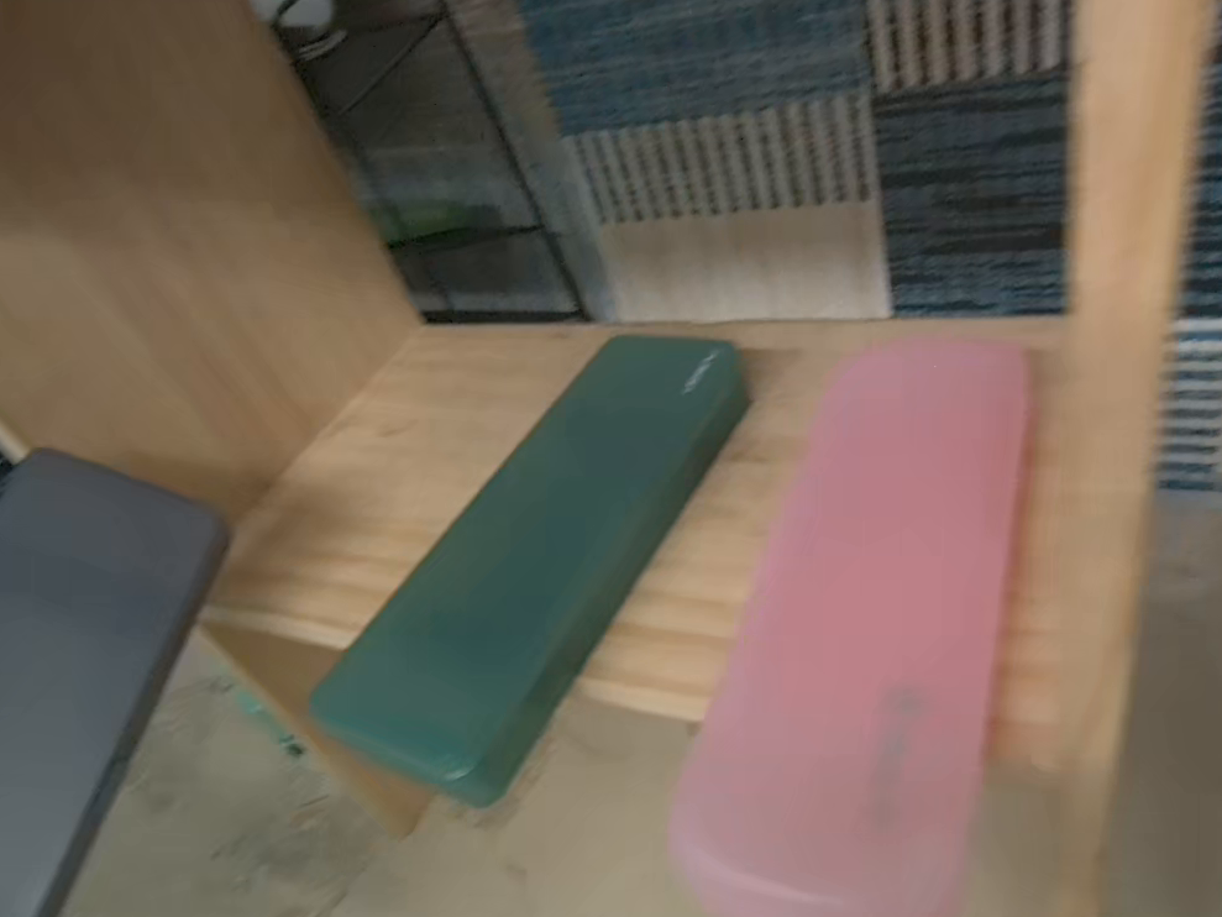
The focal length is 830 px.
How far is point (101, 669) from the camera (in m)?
0.295
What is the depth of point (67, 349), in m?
0.328
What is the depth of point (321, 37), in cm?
50.3
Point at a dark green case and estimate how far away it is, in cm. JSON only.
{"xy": [460, 666], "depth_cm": 27.0}
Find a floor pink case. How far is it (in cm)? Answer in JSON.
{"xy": [830, 785], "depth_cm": 21.1}
